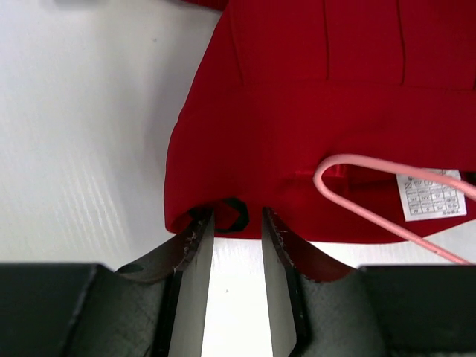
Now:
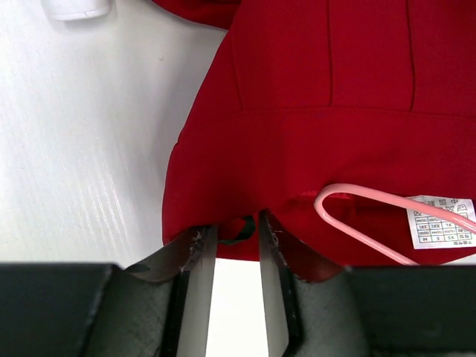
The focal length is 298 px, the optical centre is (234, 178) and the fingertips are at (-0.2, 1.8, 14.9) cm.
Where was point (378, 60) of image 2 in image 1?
[369, 34]
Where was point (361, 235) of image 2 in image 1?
[360, 208]
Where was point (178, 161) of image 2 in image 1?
[179, 141]
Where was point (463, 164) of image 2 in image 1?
[451, 134]
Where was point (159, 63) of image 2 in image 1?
[153, 44]
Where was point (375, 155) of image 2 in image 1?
[368, 127]
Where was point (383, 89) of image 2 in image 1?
[374, 62]
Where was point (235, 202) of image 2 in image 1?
[236, 177]
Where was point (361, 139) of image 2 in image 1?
[354, 111]
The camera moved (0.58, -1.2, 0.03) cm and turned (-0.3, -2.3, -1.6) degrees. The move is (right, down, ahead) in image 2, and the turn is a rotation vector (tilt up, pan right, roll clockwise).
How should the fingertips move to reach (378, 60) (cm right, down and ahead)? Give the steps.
Match in image 1: (369, 34)
Lens distortion: small
Without the rotation = (369, 34) rotated by (0.3, 2.3, 1.6) degrees = (388, 33)
Disparity in y = 33 - 60 = -27 px
Pixels from centre = 33 - 178 = -145 px
Depth = (focal length * move down - pixels from centre * move ahead) / disparity = (298 * (-1.2) - (-145) * 0.03) / (-27) = (-357.6 - (-4.35)) / (-27) = -353.25 / (-27) = 13.1 cm
Right of the camera ~ 6.5 cm
Down from the camera ~ -5.3 cm
Offset = (right, down, depth) - fingertips = (6.5, -5.3, 13.1) - (-0.2, 1.8, 14.9) = (6.7, -7.1, -1.8) cm
Between the fingers? no
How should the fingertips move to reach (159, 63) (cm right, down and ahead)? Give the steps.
Match in image 1: (153, 44)
Lens distortion: small
Without the rotation = (153, 44) rotated by (0.3, 2.3, 1.6) degrees = (169, 41)
Disparity in y = 41 - 63 = -22 px
Pixels from centre = 41 - 178 = -137 px
Depth = (focal length * move down - pixels from centre * move ahead) / disparity = (298 * (-1.2) - (-137) * 0.03) / (-22) = (-357.6 - (-4.11)) / (-22) = -353.49 / (-22) = 16.1 cm
Right of the camera = (x - centre x) * depth / focal length = (159 - 234) * 16.1 / 298 = -4.1 cm
Down from the camera = (y - centre y) * depth / focal length = (63 - 178) * 16.1 / 298 = -6.2 cm
Offset = (right, down, depth) - fingertips = (-4.1, -6.2, 16.1) - (-0.2, 1.8, 14.9) = (-3.9, -8.0, 1.2) cm
Between the fingers? no
